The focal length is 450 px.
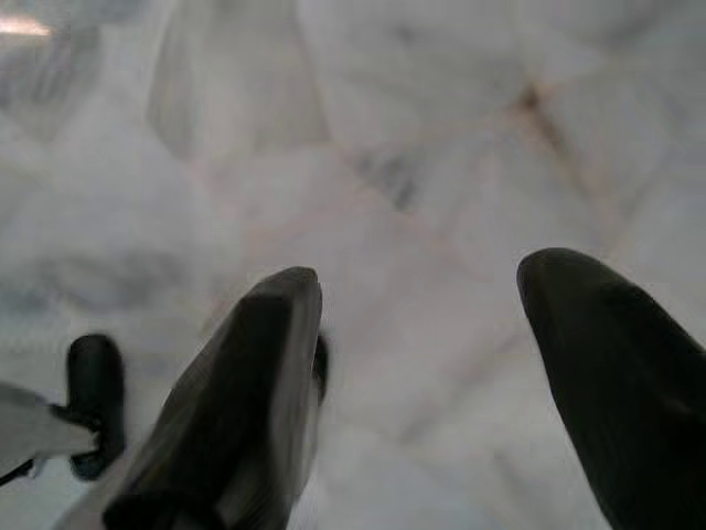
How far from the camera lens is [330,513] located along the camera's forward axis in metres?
0.641

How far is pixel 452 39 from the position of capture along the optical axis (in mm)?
749

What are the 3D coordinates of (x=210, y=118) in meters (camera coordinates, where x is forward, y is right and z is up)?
(0.666, -0.217, 0.210)

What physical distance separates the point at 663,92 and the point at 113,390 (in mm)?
1090

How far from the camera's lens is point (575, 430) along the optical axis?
78 mm

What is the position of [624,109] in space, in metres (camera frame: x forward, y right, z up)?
(0.846, 0.512, 0.284)

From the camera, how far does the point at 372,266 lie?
25.78 inches

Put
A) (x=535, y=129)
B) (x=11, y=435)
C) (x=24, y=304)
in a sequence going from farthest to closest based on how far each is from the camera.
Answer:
(x=535, y=129) > (x=24, y=304) > (x=11, y=435)

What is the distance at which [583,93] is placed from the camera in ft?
2.719

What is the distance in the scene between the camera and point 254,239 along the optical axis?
65.6cm

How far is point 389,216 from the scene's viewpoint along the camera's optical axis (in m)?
0.659

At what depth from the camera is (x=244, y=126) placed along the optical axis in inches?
26.23

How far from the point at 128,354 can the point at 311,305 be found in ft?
2.145

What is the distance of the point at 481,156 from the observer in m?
0.688

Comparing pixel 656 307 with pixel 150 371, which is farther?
pixel 150 371

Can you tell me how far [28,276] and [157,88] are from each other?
1.092 feet

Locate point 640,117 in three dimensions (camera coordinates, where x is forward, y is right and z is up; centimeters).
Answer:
(85.0, 54.4, 27.0)

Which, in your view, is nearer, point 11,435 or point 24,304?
point 11,435

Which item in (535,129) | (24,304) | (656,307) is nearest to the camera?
(656,307)

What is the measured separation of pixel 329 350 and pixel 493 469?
0.970 feet

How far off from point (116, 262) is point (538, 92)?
752 mm

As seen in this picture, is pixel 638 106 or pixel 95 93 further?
pixel 638 106

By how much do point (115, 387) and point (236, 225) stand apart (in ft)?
0.924
